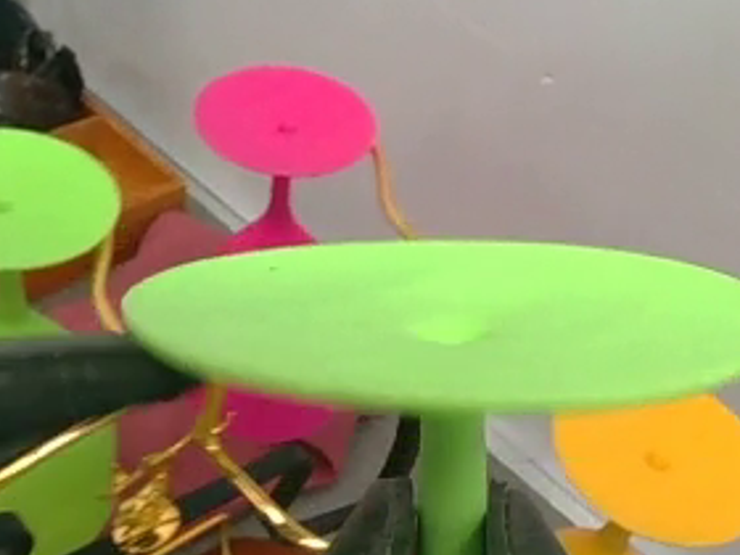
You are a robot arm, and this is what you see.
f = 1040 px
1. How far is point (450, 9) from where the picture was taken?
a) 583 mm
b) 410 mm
a
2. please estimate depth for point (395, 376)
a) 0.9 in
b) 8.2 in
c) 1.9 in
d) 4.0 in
d
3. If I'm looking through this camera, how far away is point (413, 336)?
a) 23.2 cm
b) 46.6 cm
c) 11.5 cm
c
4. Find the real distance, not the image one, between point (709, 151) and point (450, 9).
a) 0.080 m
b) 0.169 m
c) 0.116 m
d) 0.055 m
b
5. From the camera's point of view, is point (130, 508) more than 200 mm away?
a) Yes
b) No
a
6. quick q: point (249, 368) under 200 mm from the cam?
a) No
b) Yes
b
